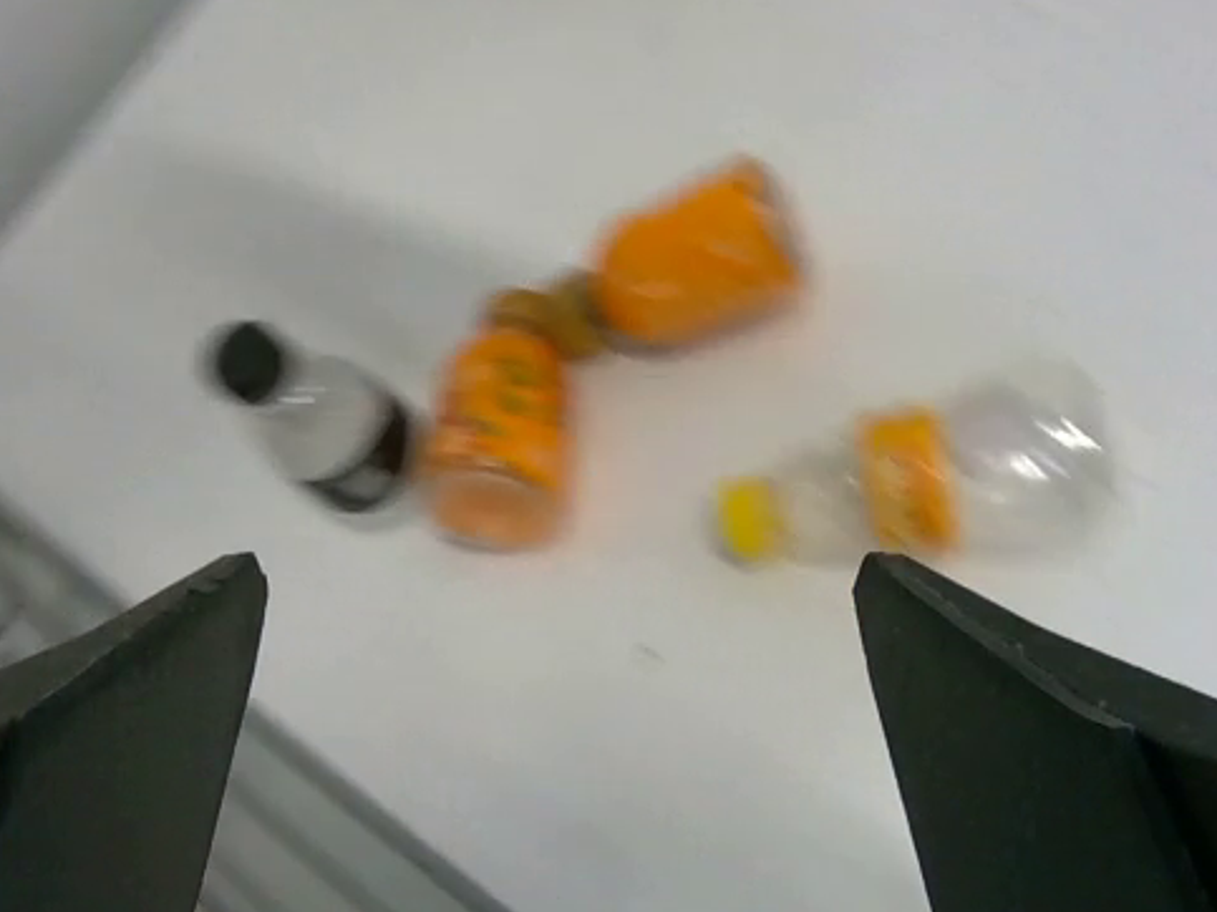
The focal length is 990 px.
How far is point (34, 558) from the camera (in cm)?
55.4
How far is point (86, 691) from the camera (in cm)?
9.7
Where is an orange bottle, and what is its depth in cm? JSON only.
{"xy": [497, 467], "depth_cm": 40.2}
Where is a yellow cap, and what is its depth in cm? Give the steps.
Location: (749, 515)
Edge pixels: (750, 479), (750, 560)
Span in the image = 560 − 479 = 81 px
True span ≈ 3.5 cm
Distance from the camera = focal length × true span / span in the image = 990 × 3.5 / 81 = 42.8 cm
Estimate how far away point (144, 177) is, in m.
0.67
